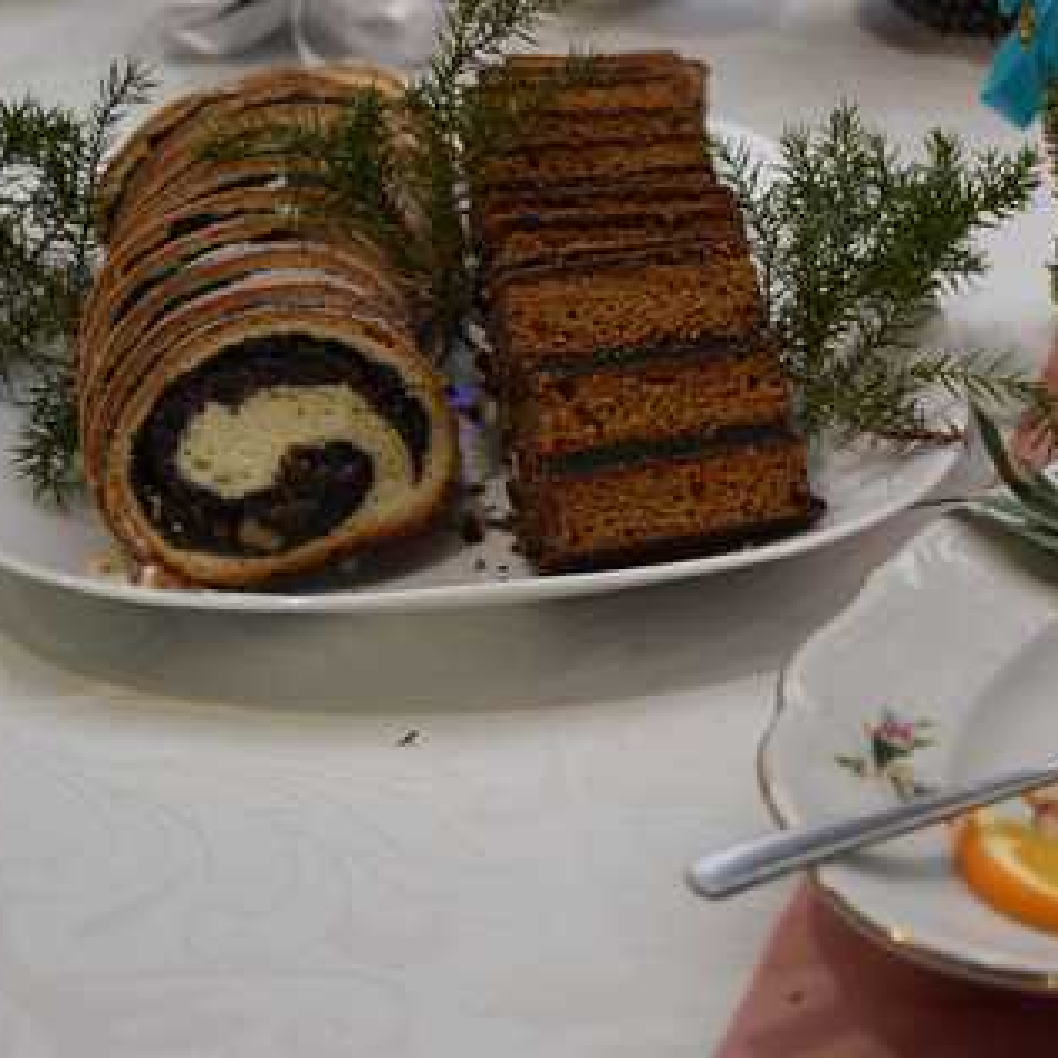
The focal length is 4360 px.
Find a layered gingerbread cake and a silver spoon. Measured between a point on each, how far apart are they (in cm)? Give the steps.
Layered gingerbread cake: at (631, 323), depth ≈ 128.6 cm
Silver spoon: at (909, 818), depth ≈ 107.1 cm
Gap across the image ≈ 14.8 cm
Depth gap = 128.6 - 107.1 = 21.5 cm
Total distance = √(gap across the image² + depth gap²) = √(14.8² + 21.5²) = 26.1 cm
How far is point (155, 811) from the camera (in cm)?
120.5
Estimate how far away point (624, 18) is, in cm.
188.9
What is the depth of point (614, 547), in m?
1.271
